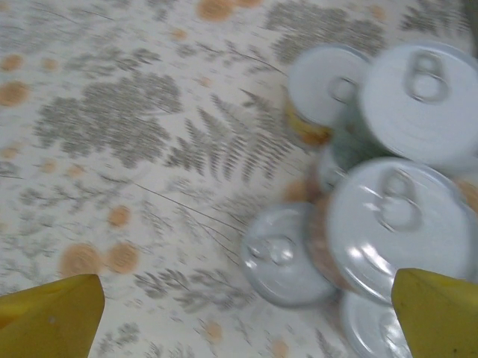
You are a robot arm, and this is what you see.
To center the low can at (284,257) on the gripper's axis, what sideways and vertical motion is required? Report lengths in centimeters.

right 2.8 cm / down 6.7 cm

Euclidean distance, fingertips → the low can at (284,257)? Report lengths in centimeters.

11.6 cm

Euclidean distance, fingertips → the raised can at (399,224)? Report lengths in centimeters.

9.5 cm

